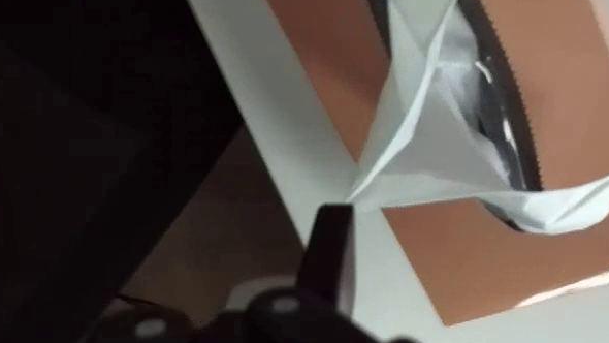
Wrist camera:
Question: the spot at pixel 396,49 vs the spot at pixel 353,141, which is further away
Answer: The spot at pixel 353,141 sits farther back.

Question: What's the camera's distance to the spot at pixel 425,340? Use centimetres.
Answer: Close to 51.7 centimeters.

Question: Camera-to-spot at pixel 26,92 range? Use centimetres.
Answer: It's about 54.4 centimeters away.

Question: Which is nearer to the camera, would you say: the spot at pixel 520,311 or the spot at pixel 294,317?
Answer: The spot at pixel 294,317 is closest.

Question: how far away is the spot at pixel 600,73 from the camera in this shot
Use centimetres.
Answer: Depth: 26.7 centimeters.

